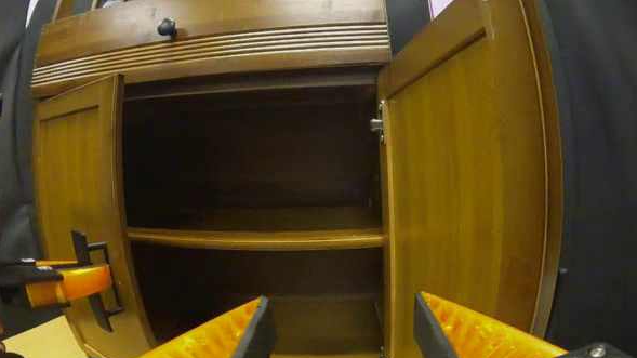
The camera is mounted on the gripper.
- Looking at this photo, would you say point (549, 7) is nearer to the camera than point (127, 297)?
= no
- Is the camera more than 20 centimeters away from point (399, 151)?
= yes
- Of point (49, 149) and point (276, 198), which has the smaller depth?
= point (49, 149)
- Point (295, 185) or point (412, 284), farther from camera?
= point (295, 185)
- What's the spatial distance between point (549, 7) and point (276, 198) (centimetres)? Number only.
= 117.9
